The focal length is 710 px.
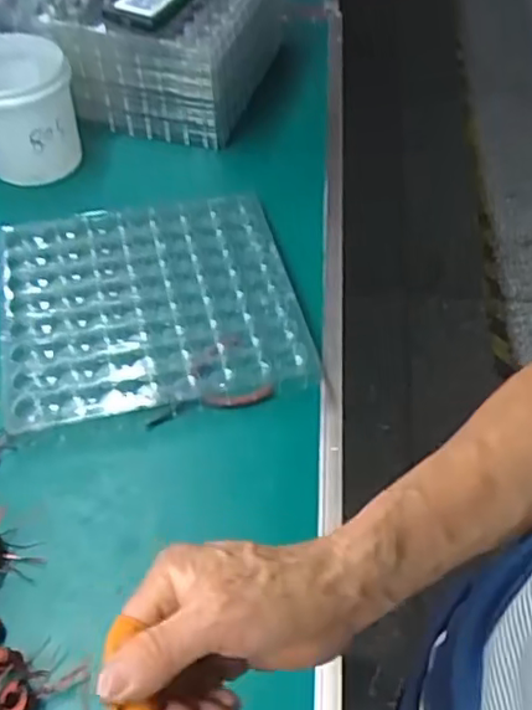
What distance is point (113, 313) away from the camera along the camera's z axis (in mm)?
727

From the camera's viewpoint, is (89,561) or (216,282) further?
(216,282)

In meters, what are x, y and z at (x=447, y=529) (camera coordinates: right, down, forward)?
(0.090, 0.086, 0.343)

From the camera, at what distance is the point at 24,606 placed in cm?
55.0

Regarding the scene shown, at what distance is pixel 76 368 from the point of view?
0.684 meters

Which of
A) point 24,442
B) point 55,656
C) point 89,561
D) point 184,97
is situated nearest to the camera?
point 55,656

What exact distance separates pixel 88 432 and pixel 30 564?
0.125 meters

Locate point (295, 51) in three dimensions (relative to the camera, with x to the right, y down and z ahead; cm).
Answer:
(4.9, -47.1, 118.1)

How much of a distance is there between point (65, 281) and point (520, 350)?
1.195 metres

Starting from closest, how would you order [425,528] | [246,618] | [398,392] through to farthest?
[246,618] < [425,528] < [398,392]

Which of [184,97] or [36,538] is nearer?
[36,538]

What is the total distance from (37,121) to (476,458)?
66.2cm

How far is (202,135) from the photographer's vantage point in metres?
0.927

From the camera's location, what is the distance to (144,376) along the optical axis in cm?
67.4

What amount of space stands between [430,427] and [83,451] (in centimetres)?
110.1

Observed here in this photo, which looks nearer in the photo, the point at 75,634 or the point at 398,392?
the point at 75,634

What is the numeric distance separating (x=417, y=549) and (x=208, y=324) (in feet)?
1.366

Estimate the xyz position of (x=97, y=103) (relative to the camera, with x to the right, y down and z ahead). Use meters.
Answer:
(-0.199, -0.297, 0.913)

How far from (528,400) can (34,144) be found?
2.177 feet

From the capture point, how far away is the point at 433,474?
0.358 metres

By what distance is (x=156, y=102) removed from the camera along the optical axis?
903 millimetres

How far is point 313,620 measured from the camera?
30.4cm

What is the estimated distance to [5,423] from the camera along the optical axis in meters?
0.643
